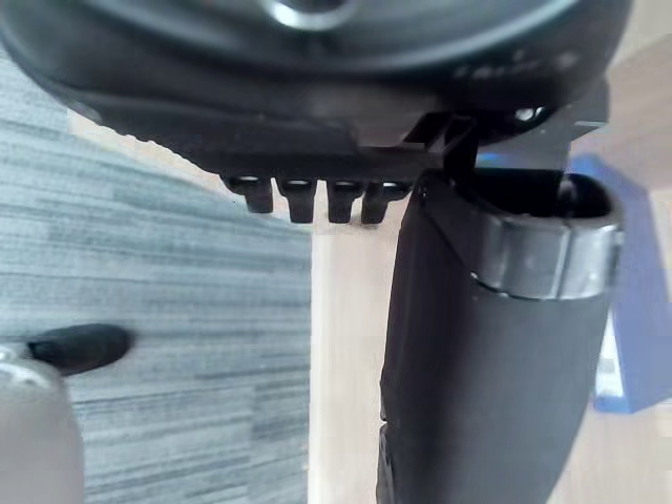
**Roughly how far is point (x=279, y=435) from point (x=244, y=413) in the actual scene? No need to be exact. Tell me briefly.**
Straight line: 87 mm.

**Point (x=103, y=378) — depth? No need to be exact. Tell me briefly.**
The camera is 498 mm from point (x=103, y=378).

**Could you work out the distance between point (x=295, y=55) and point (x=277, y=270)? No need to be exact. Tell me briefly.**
About 659 mm, straight-line.

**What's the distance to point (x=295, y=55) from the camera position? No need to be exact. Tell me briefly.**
About 38 mm from the camera.

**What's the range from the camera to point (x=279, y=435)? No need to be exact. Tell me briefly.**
Around 625 mm.

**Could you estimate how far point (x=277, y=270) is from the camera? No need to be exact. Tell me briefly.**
The camera is 679 mm from point (x=277, y=270).

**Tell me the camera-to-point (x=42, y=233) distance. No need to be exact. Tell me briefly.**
The depth is 486 mm.

